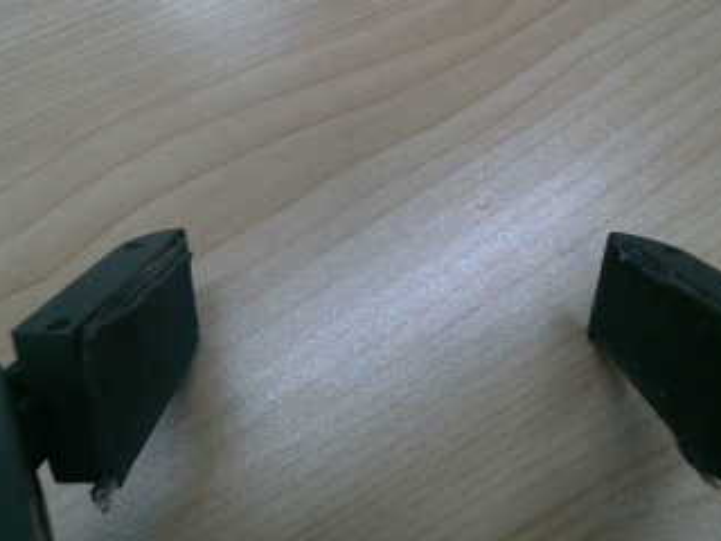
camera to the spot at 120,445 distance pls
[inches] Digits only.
2.7
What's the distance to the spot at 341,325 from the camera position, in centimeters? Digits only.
10.6
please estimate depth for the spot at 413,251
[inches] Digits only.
4.5
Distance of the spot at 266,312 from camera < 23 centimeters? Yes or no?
yes
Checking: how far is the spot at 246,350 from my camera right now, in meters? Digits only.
0.104
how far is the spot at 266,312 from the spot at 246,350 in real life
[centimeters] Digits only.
0.9
